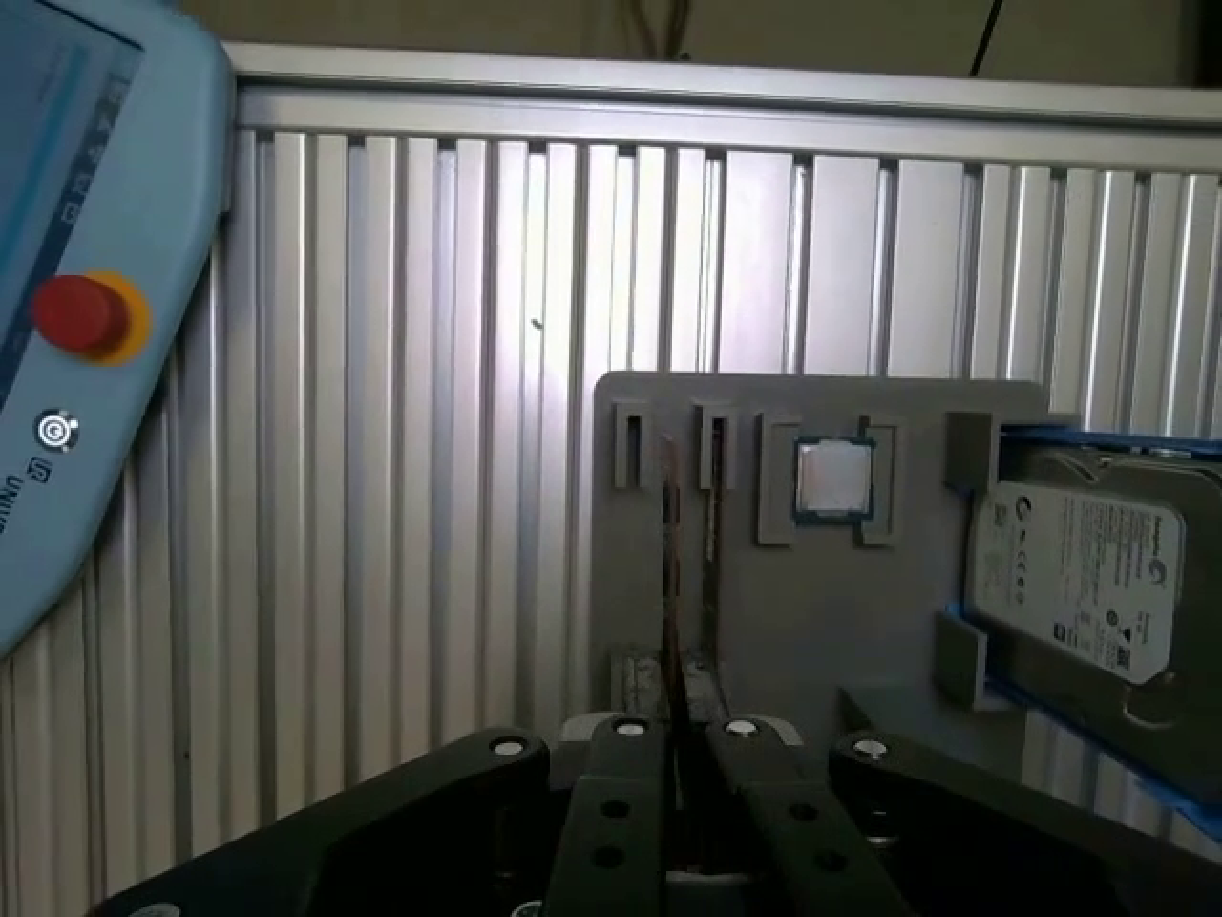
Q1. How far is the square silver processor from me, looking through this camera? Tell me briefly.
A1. About 32.8 centimetres.

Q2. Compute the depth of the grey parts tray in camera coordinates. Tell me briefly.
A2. 34.5 centimetres, roughly.

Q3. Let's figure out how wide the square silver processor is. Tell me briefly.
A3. 3.2 centimetres or so.

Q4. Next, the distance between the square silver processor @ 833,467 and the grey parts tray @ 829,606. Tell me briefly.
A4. Somewhere around 6.6 centimetres.

